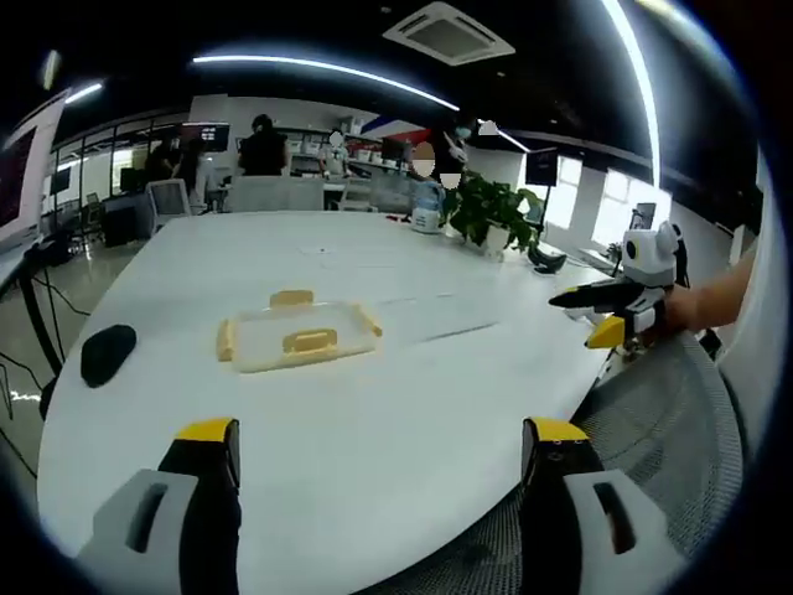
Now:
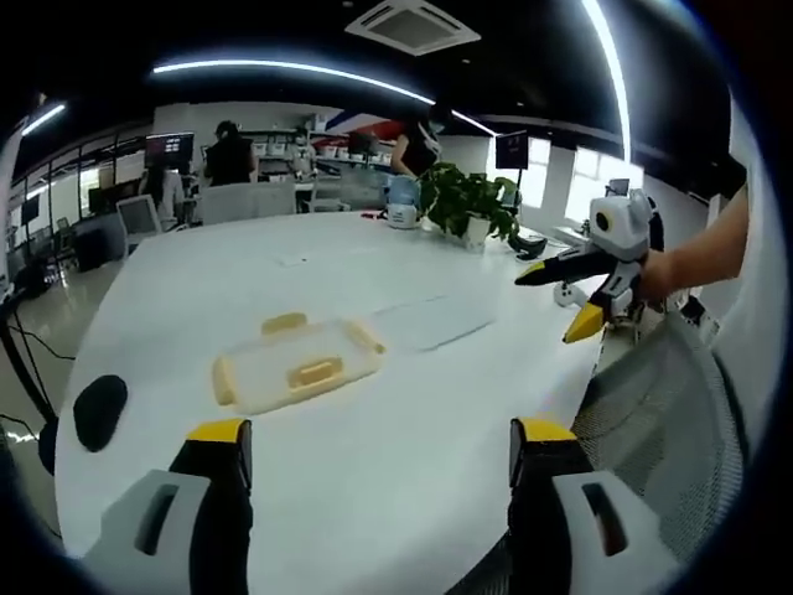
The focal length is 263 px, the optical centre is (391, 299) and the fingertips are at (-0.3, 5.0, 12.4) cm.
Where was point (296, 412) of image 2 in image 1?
[288, 374]
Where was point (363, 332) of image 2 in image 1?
[363, 315]
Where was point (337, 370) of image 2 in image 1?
[332, 341]
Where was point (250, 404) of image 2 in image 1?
[247, 363]
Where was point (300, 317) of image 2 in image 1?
[307, 295]
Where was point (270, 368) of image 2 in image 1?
[270, 335]
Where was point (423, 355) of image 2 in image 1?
[424, 344]
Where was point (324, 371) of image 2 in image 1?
[319, 340]
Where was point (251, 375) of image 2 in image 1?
[251, 338]
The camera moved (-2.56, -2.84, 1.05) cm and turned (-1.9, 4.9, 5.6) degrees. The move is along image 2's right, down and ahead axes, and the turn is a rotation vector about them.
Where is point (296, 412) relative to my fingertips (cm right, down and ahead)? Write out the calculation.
Same point in image 1: (288, 374)
Lens distortion: too large to triangulate
Depth ~ 22.4 cm
Right of the camera ~ -9.1 cm
Down from the camera ~ 10.7 cm
From the fingertips = (right, down, depth) - fingertips = (-9.1, 10.7, 22.4) - (-0.3, 5.0, 12.4) = (-8.8, 5.7, 10.0) cm
Is that point where the fingertips would close? no
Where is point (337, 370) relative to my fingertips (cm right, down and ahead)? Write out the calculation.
Same point in image 1: (332, 341)
Lens distortion: small
Without the rotation = (332, 341) rotated by (1.9, -4.9, -5.6) degrees = (312, 340)
Shift in y = 340 - 370 = -30 px
Pixels from centre = 340 - 299 = 41 px
Depth = (focal length * move down - pixels from centre * move ahead) / shift = (263 * (-2.84) - 41 * 1.05) / (-30) = (-746.92 - 43.05) / (-30) = -789.97 / (-30) = 26.3 cm
Right of the camera ~ -5.6 cm
Down from the camera ~ 7.3 cm
From the fingertips = (right, down, depth) - fingertips = (-5.6, 7.3, 26.3) - (-0.3, 5.0, 12.4) = (-5.3, 2.3, 13.9) cm
Is that point where the fingertips would close? no
